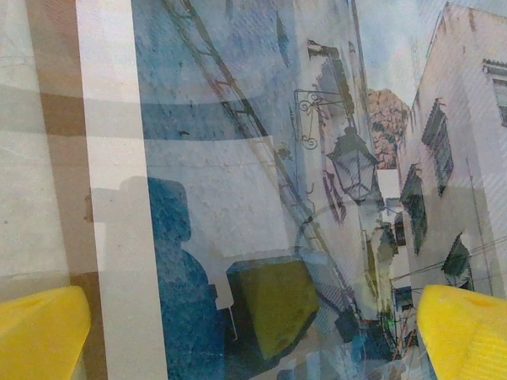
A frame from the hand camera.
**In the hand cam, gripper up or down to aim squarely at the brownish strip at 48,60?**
Up.

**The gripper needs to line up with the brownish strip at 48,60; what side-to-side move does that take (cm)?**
6.0 centimetres to the left.

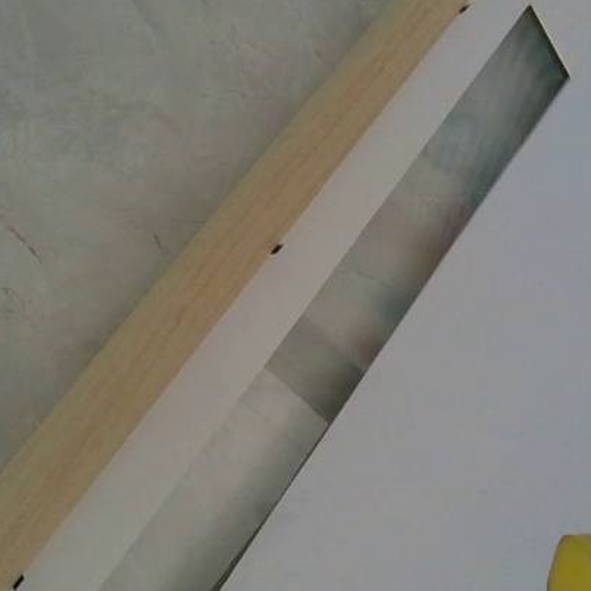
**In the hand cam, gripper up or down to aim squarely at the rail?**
Up.

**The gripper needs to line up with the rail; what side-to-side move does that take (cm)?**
2.0 centimetres to the left.

